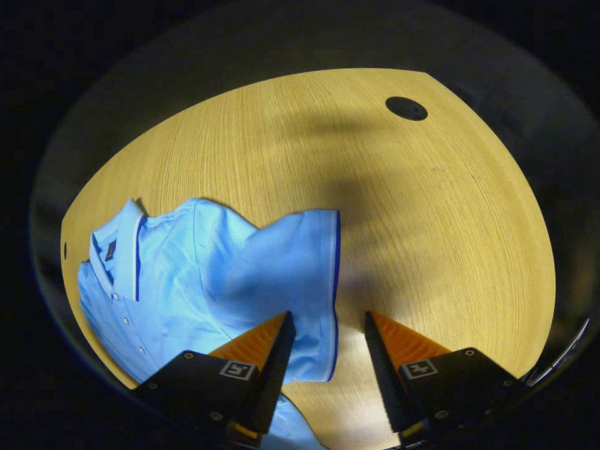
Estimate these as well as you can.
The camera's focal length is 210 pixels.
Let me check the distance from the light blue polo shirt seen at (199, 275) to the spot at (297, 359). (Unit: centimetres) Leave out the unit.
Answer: 10.9
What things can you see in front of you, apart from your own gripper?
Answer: A polo shirt and a wooden table
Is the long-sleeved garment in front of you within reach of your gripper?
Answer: The garment there has short sleeves, not long ones, and part of it is right by your gripper.
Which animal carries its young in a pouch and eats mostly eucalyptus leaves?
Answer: The koala
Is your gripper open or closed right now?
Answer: Open
